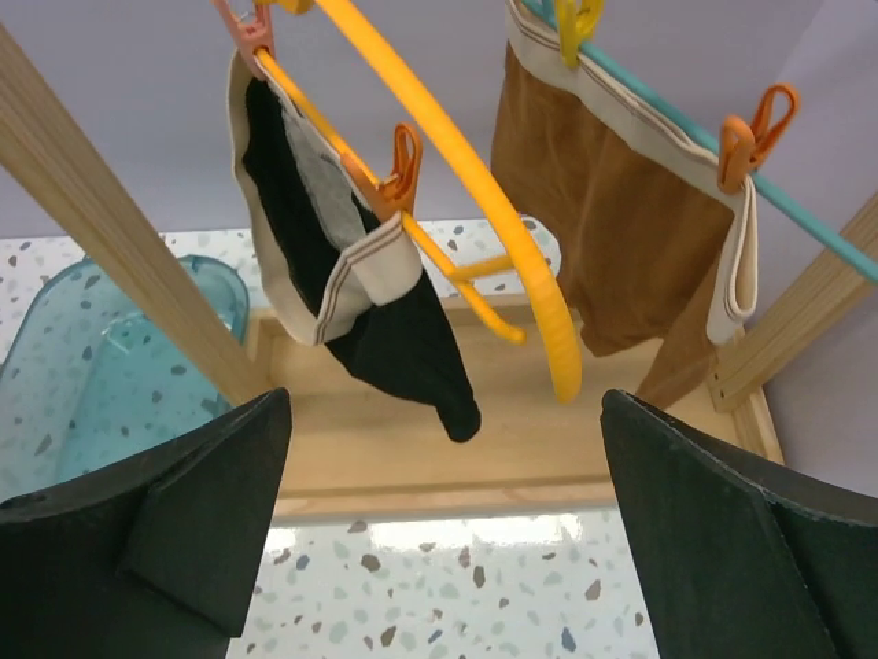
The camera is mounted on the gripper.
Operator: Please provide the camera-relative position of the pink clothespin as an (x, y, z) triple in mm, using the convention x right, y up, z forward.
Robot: [-109, 166, 293]
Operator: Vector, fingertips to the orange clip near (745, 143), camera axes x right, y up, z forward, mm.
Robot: [131, 103, 86]
